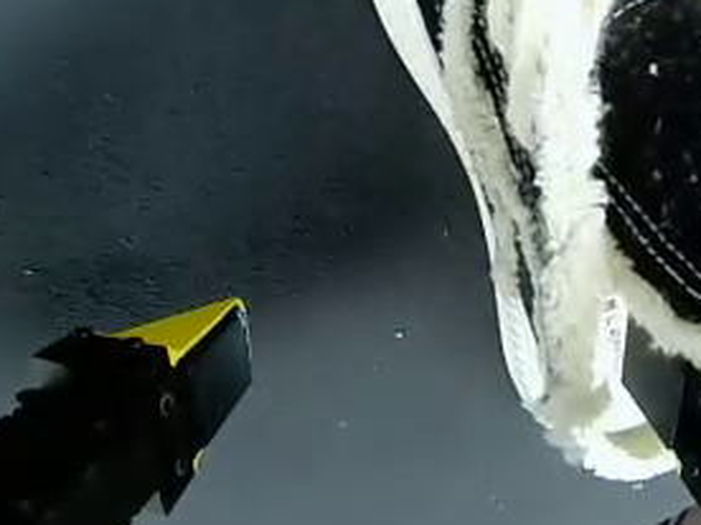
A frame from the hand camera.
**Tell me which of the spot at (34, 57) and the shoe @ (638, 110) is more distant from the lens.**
The spot at (34, 57)

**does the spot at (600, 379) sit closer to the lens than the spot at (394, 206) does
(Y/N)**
Y

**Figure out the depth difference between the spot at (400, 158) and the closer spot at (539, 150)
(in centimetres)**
8.8 cm

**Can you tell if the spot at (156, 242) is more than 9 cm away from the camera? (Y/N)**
Y

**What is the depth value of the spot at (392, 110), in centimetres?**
16.2 cm

